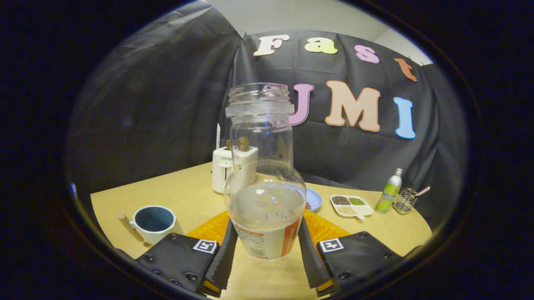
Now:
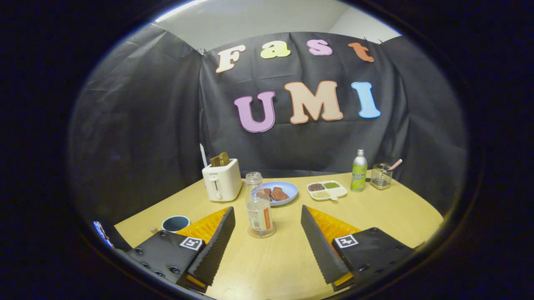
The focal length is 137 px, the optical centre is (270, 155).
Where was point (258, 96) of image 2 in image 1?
[295, 86]
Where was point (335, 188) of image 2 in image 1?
[361, 206]
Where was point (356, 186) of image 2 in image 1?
[382, 207]
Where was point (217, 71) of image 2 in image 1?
[254, 54]
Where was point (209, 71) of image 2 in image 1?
[246, 52]
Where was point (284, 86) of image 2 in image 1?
[326, 82]
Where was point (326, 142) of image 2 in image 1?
[356, 152]
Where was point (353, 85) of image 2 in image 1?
[395, 99]
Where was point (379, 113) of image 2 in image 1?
[414, 135]
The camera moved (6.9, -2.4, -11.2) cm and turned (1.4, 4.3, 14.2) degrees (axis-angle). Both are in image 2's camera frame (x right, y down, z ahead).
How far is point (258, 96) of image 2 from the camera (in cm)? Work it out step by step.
In image 1: (295, 86)
Lens distortion: too large to triangulate
Depth ≈ 93.3 cm
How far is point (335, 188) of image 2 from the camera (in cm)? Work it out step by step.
In image 1: (361, 206)
Lens distortion: too large to triangulate
Depth ≈ 51.9 cm
